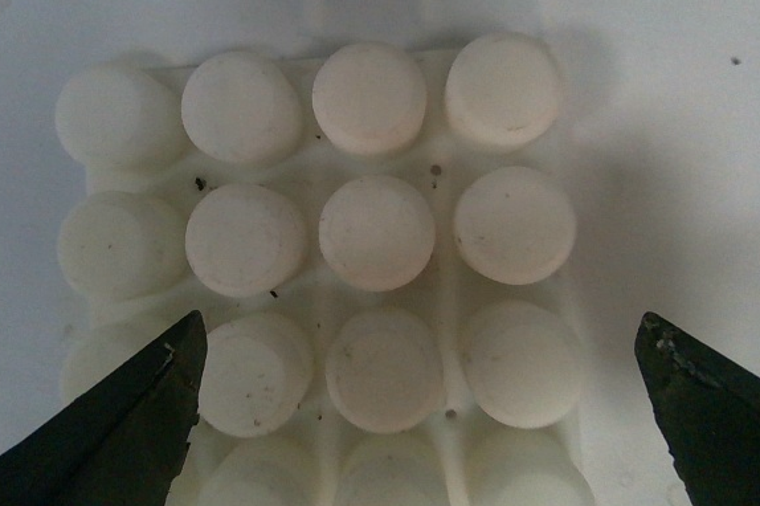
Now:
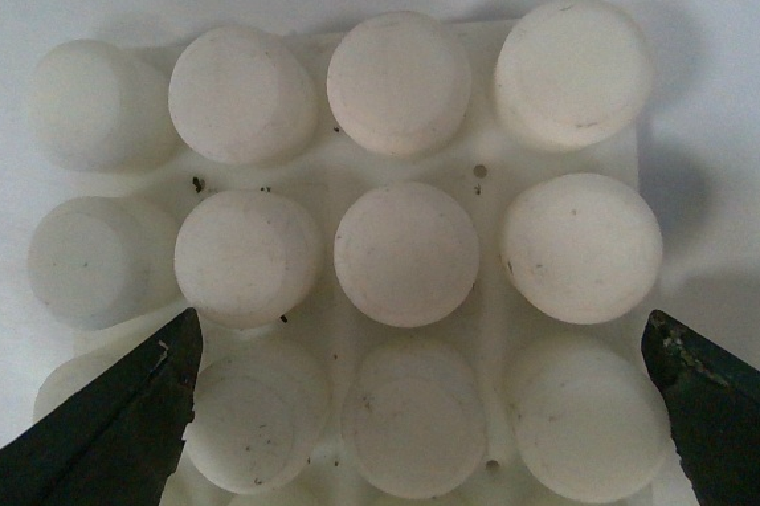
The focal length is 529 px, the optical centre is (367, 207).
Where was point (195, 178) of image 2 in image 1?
moved
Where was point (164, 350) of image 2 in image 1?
on the gripper
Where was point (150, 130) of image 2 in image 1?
moved
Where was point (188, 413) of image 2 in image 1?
on the gripper
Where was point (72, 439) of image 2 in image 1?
on the gripper
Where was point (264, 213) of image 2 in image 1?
moved
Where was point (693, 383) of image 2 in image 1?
on the gripper
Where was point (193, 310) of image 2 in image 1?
on the gripper
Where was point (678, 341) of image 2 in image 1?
on the gripper
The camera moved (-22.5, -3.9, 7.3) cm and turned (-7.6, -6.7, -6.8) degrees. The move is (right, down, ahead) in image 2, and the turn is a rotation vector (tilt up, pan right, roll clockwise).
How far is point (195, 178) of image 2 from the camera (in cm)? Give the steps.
In image 1: it moved, so can't triangulate
Depth by eye ≈ 11.3 cm
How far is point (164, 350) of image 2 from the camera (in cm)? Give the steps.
In image 1: it moves with the camera, so can't triangulate
Depth by eye ≈ 8.5 cm
